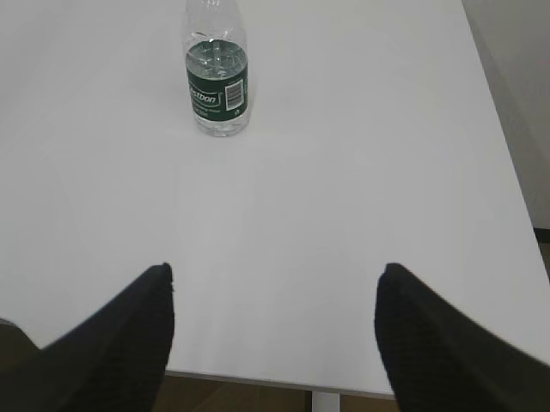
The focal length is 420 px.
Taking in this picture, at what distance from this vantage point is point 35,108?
469 mm

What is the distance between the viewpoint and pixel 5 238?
0.37 metres

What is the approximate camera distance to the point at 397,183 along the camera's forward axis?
42.1cm

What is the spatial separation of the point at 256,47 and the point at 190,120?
0.498ft

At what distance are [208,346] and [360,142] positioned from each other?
25.8cm

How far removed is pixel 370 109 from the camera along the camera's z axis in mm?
485

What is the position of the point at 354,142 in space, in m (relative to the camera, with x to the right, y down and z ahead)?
(0.083, -0.052, 0.454)

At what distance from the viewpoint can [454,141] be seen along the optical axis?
0.46m

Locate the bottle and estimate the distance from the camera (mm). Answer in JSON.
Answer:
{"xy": [216, 72], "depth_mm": 384}

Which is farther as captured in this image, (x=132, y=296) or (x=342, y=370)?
(x=342, y=370)

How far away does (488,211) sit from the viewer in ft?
1.32

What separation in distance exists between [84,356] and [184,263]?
0.976 feet

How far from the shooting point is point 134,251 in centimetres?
36.9

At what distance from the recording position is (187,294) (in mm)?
347

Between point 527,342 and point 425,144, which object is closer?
point 527,342

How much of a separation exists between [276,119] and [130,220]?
0.626 feet

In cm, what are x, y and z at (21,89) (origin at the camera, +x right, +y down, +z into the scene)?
(-29.2, -11.5, 48.6)

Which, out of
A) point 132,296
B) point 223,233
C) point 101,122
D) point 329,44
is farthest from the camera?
point 329,44
